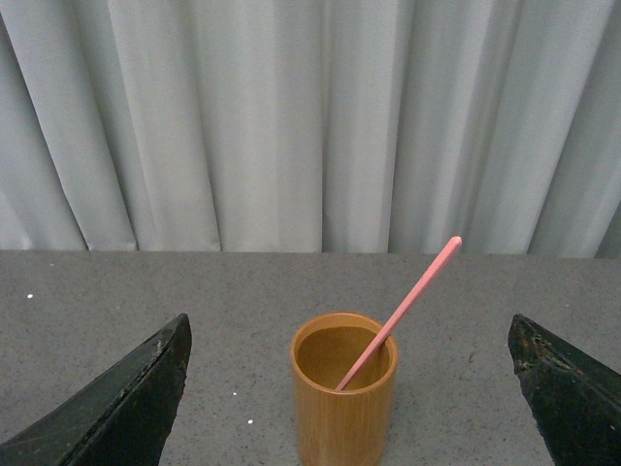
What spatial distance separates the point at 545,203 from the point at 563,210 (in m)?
0.035

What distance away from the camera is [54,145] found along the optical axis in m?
0.534

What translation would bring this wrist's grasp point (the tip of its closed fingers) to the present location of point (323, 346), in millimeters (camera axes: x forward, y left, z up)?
(232, -3, -71)

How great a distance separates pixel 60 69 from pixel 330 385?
0.507 metres

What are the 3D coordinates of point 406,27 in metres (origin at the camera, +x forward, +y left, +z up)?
(0.483, -0.120, 0.264)

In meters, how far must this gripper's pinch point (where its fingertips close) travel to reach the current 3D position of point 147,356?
0.047

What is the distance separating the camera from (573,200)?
2.092 ft

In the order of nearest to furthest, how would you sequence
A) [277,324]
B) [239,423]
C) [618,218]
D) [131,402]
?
[131,402] < [239,423] < [277,324] < [618,218]

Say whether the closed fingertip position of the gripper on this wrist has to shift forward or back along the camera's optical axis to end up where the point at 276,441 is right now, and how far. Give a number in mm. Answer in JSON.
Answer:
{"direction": "forward", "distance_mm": 262}

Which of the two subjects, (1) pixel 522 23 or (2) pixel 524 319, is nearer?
(2) pixel 524 319

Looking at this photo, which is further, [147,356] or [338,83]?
[338,83]

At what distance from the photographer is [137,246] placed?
655 millimetres

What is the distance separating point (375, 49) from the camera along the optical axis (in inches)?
19.68

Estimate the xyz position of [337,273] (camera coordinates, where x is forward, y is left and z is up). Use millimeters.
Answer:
(594, -41, -55)

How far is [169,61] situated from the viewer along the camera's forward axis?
0.491 m

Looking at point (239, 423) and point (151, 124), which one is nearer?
point (239, 423)

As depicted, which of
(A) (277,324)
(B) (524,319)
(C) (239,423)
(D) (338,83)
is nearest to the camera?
(B) (524,319)

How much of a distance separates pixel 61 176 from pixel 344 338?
490 millimetres

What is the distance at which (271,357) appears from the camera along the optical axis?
45.0 centimetres

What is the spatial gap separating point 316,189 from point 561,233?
43.9 centimetres

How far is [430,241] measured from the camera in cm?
66.6

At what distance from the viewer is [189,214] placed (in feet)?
1.985

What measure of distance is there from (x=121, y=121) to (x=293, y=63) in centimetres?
26.3

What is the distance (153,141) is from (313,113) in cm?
22.6

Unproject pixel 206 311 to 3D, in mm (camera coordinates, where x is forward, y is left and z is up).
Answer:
(519, 141, -99)

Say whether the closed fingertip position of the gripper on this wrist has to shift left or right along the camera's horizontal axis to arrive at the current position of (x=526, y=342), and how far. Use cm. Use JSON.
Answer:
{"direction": "right", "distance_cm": 4.4}

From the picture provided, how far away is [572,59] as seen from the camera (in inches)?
19.87
